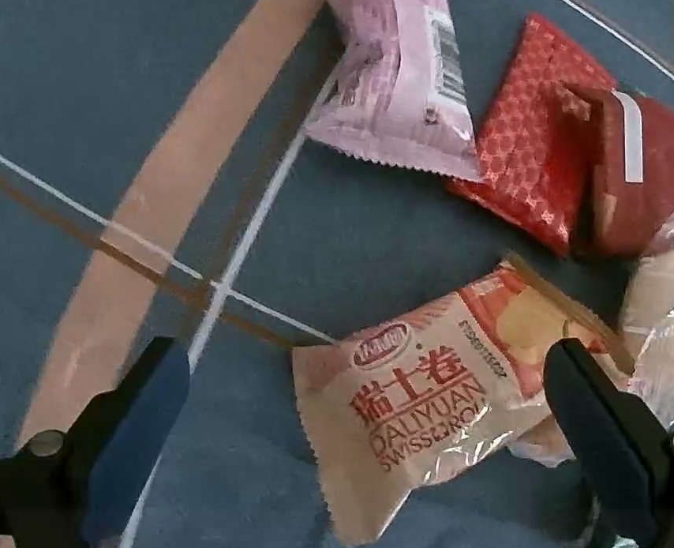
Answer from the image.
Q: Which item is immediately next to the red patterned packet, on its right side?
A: A dark red packet with a white strip
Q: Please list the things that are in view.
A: Swiss roll packet, pink packet, red packets, clear wrapper, gripper fingers
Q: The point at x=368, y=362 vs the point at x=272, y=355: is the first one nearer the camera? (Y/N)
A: Y
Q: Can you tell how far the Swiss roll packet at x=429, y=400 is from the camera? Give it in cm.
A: 12.3 centimetres, roughly.
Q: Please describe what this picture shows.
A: Several wrapped items, including a Daliyuan Swiss roll packet, lie on a dark blue surface with white, brown and tan lines, with two dark gripper fingers visible at the lower edges.
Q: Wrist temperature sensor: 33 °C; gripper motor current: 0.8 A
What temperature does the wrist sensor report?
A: 33 °C
